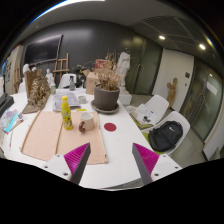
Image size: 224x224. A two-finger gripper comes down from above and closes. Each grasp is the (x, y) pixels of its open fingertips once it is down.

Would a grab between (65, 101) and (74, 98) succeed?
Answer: No

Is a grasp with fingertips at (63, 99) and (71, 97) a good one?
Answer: No

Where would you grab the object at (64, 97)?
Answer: [[59, 101], [69, 103]]

